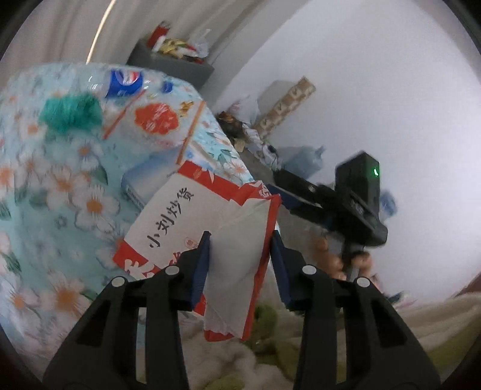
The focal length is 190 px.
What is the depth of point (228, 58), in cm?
119.5
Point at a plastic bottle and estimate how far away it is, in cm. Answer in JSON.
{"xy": [306, 161], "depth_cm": 153.3}
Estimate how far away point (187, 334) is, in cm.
16.7
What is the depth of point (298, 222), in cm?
145.2
